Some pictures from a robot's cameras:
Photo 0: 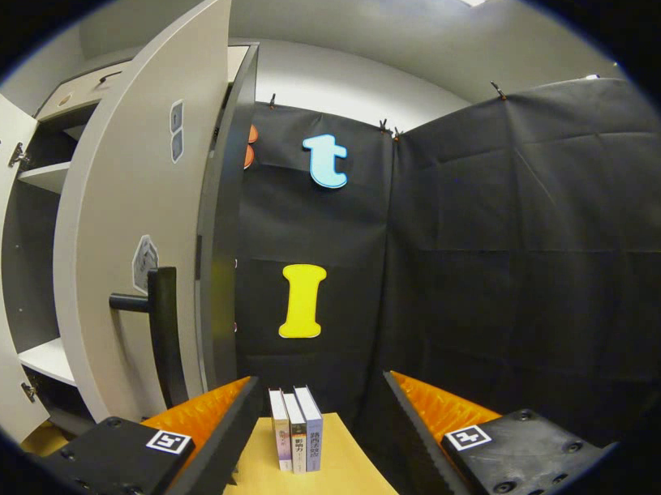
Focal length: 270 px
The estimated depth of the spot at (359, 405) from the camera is one hundred six centimetres.
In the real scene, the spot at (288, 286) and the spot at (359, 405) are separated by seventy-eight centimetres, point to point.
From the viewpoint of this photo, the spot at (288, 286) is ninety-nine centimetres away.
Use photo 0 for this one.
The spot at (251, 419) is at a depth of eleven centimetres.
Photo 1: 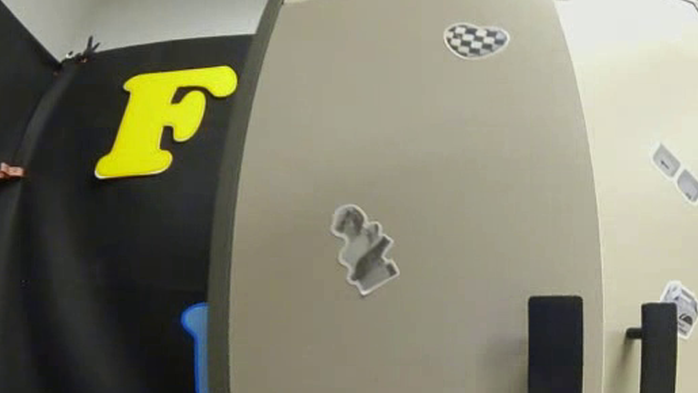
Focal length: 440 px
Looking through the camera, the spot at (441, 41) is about thirty-one centimetres away.
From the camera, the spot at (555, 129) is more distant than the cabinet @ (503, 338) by three centimetres.
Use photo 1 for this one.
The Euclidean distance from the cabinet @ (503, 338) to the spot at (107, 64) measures one hundred twenty-two centimetres.
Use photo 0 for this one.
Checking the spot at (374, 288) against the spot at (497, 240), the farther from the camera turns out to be the spot at (374, 288).
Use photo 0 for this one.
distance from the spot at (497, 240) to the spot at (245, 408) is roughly eighty-one centimetres
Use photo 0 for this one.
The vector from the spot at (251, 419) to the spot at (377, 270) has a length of one hundred seven centimetres.
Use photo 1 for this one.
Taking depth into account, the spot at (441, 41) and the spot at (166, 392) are eighty-two centimetres apart.
